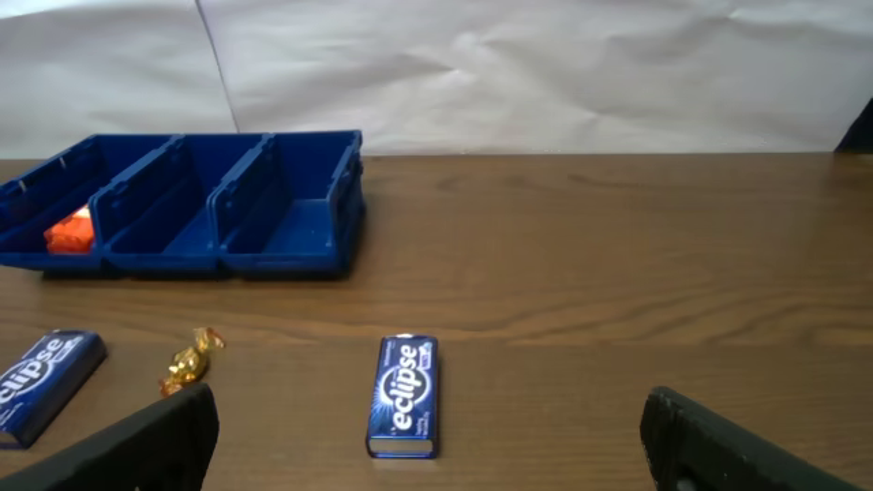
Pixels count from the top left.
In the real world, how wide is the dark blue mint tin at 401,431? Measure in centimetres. 3.8 centimetres
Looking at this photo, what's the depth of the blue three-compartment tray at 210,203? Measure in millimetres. 356 millimetres
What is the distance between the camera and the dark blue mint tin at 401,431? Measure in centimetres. 24.9 centimetres
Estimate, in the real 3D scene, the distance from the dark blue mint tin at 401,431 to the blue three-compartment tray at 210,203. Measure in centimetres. 23.8 centimetres
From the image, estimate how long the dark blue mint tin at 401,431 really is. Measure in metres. 0.078 metres
